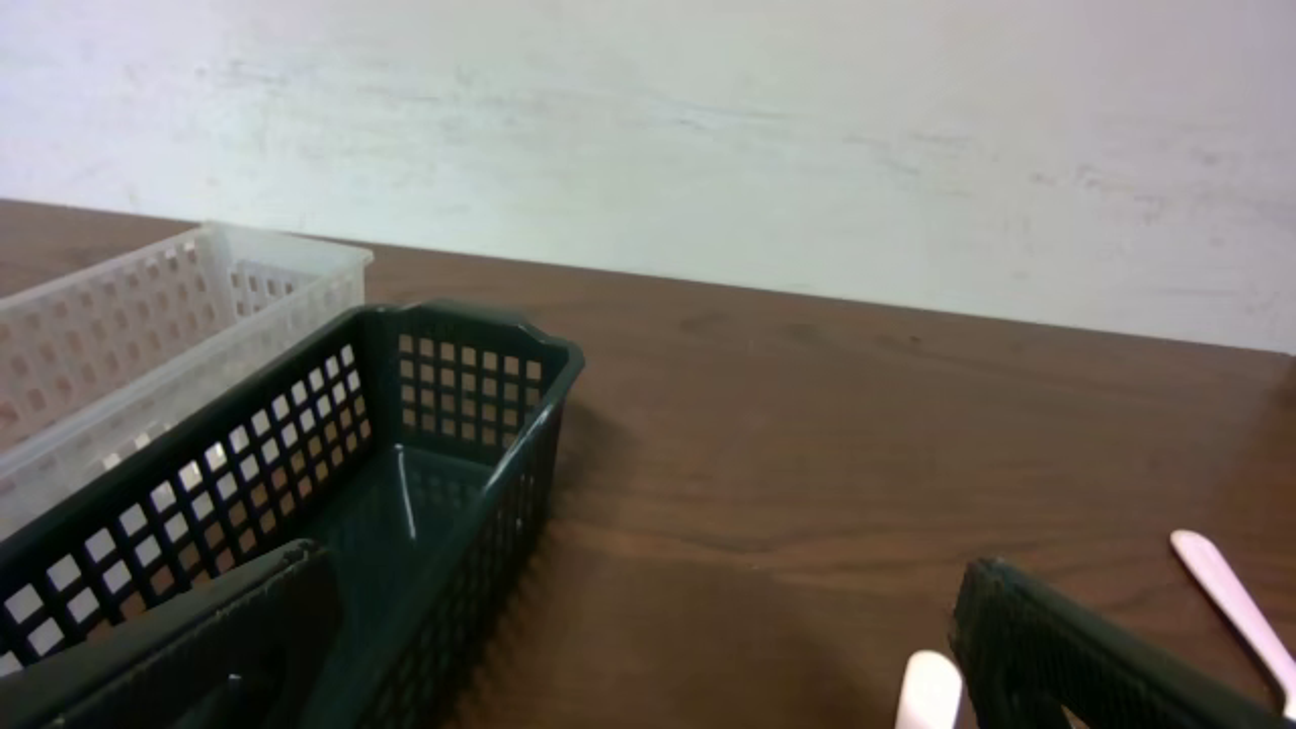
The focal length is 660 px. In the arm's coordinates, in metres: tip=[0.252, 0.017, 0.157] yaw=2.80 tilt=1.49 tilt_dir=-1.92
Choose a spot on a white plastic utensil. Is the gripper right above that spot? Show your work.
White plastic utensil: pixel (1203, 559)
Going straight down, the gripper lands: below the image
Offset right in the image ~ 0.308 m
Offset up in the image ~ 0.192 m
Image right, in the arm's axes = (cos(yaw), sin(yaw)) = (cos(2.80), sin(2.80)) = (-0.942, 0.335)
Image up, in the arm's axes = (-sin(yaw), cos(yaw)) = (-0.335, -0.942)
Move = offset right * image right + offset up * image up = 0.308 * (-0.942, 0.335) + 0.192 * (-0.335, -0.942) = (-0.354, -0.078) m
Target = tip + move = (0.252, 0.017) + (-0.354, -0.078) = (-0.102, -0.061) m
Length of the move = sqrt((-0.354)**2 + (-0.078)**2) = 0.362 m
Lined up (within 0.02 m)? 0.362 >= 0.02, so no
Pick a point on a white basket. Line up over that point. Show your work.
White basket: pixel (136, 335)
Going straight down, the gripper lands: below the image
Offset right in the image ~ -0.283 m
Offset up in the image ~ 0.259 m
Image right, in the arm's axes = (cos(yaw), sin(yaw)) = (cos(2.80), sin(2.80)) = (-0.942, 0.335)
Image up, in the arm's axes = (-sin(yaw), cos(yaw)) = (-0.335, -0.942)
Move = offset right * image right + offset up * image up = -0.283 * (-0.942, 0.335) + 0.259 * (-0.335, -0.942) = (0.180, -0.339) m
Target = tip + move = (0.252, 0.017) + (0.180, -0.339) = (0.432, -0.322) m
Length of the move = sqrt(0.180**2 + (-0.339)**2) = 0.384 m
Lined up to begin with (within 0.02 m)? 0.384 >= 0.02, so no
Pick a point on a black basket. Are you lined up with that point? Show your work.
Black basket: pixel (375, 448)
Going straight down, the gripper lands: below the image
Offset right in the image ~ -0.145 m
Offset up in the image ~ 0.228 m
Image right, in the arm's axes = (cos(yaw), sin(yaw)) = (cos(2.80), sin(2.80)) = (-0.942, 0.335)
Image up, in the arm's axes = (-sin(yaw), cos(yaw)) = (-0.335, -0.942)
Move = offset right * image right + offset up * image up = -0.145 * (-0.942, 0.335) + 0.228 * (-0.335, -0.942) = (0.060, -0.263) m
Target = tip + move = (0.252, 0.017) + (0.060, -0.263) = (0.312, -0.246) m
Length of the move = sqrt(0.060**2 + (-0.263)**2) = 0.270 m
Lined up (within 0.02 m)? 0.270 >= 0.02, so no
